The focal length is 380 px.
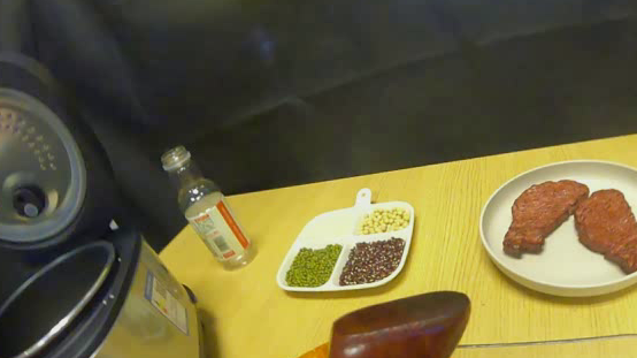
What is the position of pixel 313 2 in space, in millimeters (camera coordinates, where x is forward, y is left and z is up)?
(523, 18, 315)

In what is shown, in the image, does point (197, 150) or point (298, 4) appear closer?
point (298, 4)

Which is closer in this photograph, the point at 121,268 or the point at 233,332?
the point at 121,268

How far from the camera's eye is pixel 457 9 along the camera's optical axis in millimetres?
464

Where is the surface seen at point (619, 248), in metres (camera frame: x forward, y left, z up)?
(0.231, -0.253, -0.067)

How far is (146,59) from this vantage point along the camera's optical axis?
2.162 feet

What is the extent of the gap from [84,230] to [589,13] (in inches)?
29.06

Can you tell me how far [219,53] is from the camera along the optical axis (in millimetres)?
612

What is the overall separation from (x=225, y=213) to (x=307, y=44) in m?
0.33

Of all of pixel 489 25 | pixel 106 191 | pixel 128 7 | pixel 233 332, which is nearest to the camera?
pixel 106 191

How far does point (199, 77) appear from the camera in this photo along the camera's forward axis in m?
0.65

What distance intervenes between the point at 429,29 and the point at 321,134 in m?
0.27

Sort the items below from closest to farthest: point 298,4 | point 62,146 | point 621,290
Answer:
point 621,290 < point 62,146 < point 298,4

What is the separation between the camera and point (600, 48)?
0.41 metres

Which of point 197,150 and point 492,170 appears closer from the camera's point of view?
point 492,170

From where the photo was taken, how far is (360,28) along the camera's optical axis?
1.722 ft

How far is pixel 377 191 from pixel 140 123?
21.19 inches

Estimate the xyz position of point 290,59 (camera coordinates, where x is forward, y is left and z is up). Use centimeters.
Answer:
(58.5, 5.2, 22.5)

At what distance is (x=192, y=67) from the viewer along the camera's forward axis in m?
0.64

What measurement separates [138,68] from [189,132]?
7.77 inches

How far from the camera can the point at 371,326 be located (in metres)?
0.07

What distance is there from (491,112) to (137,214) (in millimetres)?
763

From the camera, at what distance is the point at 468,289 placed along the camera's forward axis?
0.30 m
